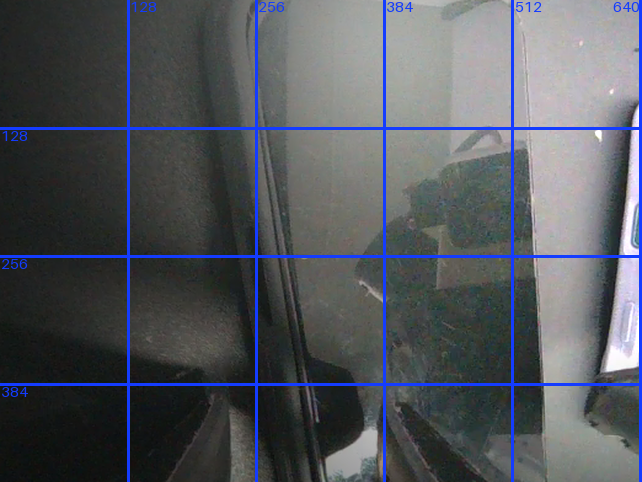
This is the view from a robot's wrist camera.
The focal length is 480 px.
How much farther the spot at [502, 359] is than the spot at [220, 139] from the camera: 4 cm.
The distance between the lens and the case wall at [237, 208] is 9 cm.
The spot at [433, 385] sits 11 cm from the camera.
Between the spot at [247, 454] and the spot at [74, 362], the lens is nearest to the spot at [74, 362].
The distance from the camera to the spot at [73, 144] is 7 cm.
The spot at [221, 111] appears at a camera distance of 8 cm.
